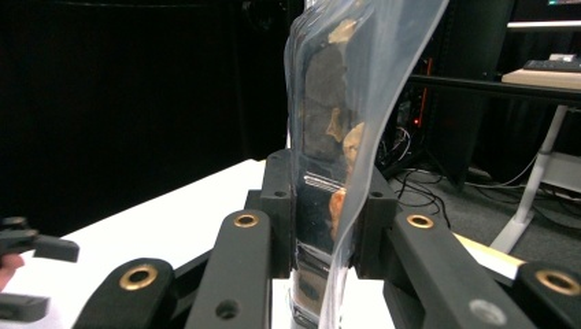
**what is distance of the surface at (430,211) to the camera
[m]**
The z-distance from the camera to the surface at (430,211) is 1.573 meters.

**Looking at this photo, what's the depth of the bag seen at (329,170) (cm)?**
In this image, the depth of the bag seen at (329,170) is roughly 8.0 centimeters.

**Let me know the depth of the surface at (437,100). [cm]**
The surface at (437,100) is at a depth of 176.6 centimeters.

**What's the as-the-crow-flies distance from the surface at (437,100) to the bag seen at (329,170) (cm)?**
The surface at (437,100) and the bag seen at (329,170) sit about 193.8 centimeters from each other.

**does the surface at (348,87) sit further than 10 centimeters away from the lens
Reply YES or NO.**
NO

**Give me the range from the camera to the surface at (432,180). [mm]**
The camera sees the surface at (432,180) at a depth of 1861 millimeters.

